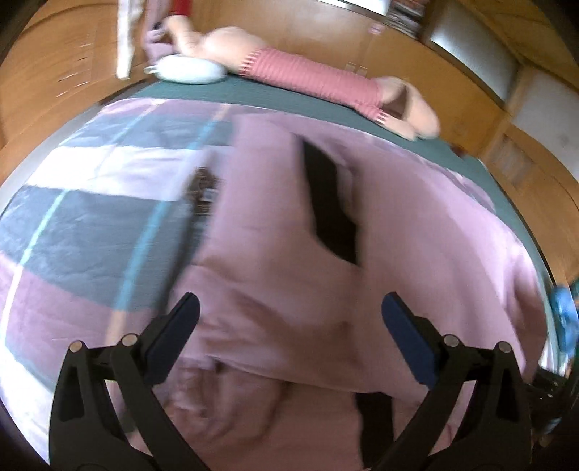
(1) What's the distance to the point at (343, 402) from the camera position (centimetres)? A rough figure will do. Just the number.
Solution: 13
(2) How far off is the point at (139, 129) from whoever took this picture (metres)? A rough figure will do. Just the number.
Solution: 0.35
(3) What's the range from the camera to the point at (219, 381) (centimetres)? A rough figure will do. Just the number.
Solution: 12
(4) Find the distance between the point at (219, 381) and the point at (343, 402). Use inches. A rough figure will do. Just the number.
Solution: 4
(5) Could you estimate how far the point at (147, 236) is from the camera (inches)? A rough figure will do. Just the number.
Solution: 8
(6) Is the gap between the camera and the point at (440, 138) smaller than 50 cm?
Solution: no
